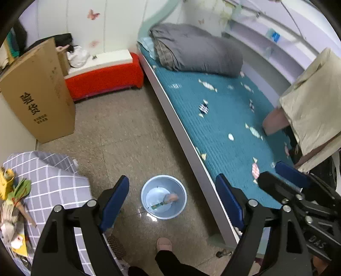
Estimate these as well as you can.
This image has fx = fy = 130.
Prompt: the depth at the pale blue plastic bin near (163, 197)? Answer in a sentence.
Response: Measured from the camera, the pale blue plastic bin near (163, 197) is 34.0 inches away.

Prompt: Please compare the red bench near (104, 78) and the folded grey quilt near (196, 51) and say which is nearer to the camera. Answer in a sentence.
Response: In this photo, of the red bench near (104, 78) and the folded grey quilt near (196, 51), the one closer to the camera is the folded grey quilt.

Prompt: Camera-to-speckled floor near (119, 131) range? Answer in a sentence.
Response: The z-distance from the camera to the speckled floor near (119, 131) is 41.9 inches.

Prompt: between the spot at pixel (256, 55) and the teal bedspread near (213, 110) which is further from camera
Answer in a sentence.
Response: Seen from the camera, of the spot at pixel (256, 55) and the teal bedspread near (213, 110) the further one is the spot at pixel (256, 55).

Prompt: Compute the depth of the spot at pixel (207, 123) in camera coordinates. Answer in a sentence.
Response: The estimated depth of the spot at pixel (207, 123) from the camera is 28.9 inches.

